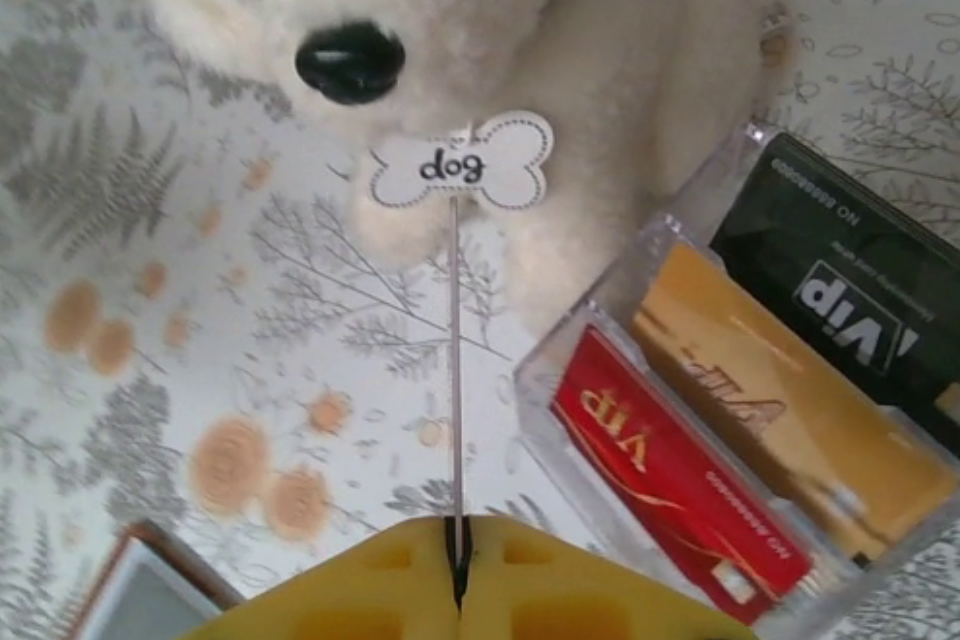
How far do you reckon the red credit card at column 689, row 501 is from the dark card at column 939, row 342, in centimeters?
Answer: 7.3 centimeters
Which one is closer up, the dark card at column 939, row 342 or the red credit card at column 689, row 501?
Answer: The dark card
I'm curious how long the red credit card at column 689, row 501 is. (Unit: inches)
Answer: 3.3 inches
